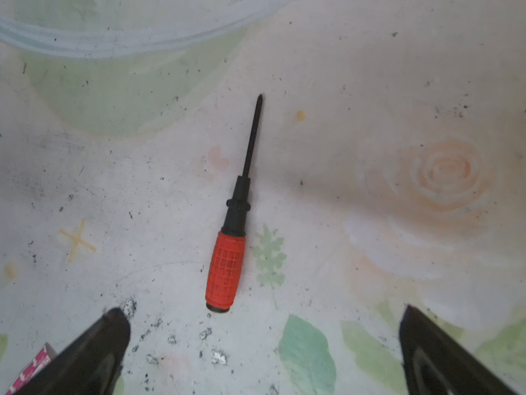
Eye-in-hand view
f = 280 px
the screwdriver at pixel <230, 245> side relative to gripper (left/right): left
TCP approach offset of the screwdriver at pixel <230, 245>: 62 mm
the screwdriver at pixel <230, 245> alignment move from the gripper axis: 17 mm to the left and 26 mm down
